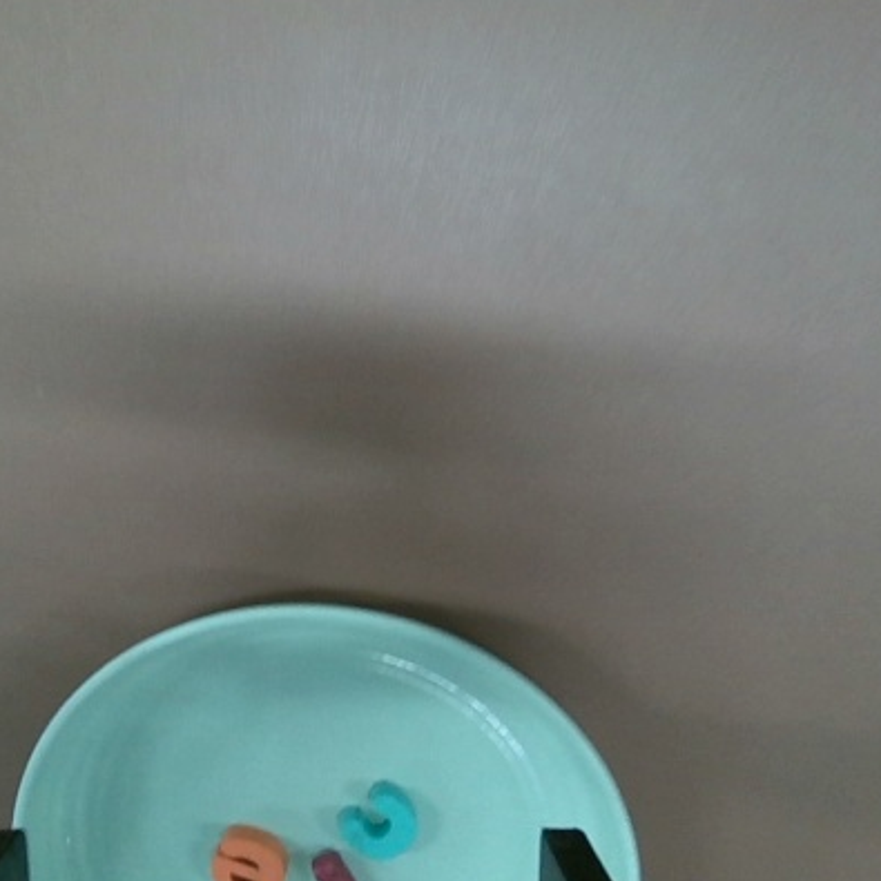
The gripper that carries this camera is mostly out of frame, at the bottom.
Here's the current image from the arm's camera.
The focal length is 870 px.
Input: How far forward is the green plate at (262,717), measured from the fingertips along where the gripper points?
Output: Something like 109mm.
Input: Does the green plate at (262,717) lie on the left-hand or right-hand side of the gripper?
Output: left
